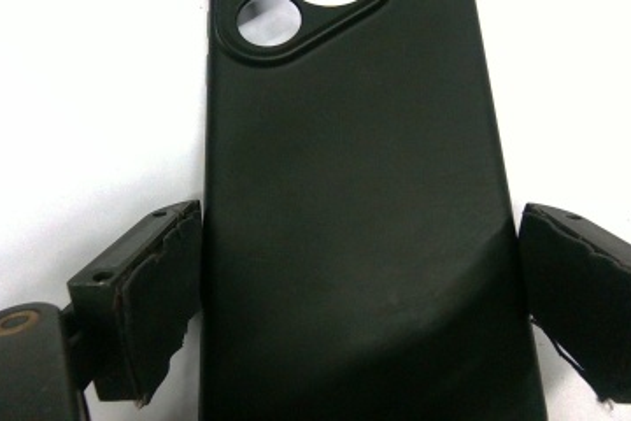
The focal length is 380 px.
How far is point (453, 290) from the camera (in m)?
0.088
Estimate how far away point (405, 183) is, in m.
0.093
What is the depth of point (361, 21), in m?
0.101
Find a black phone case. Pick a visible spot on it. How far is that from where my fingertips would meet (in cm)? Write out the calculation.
Where the fingertips would meet: at (358, 217), depth: about 11.2 cm
Black phone case: at (367, 327), depth: about 8.7 cm
Forward = object depth - fingertip depth = 8.7 - 11.2 = -2.5 cm
Right of the fingertips: about 0.0 cm
Down from the fingertips: about 2.5 cm
Straight-line distance = sqrt(forward^2 + right^2 + down^2) = sqrt((-2.5)^2 + 0.0^2 + 2.5^2) = 3.5 cm
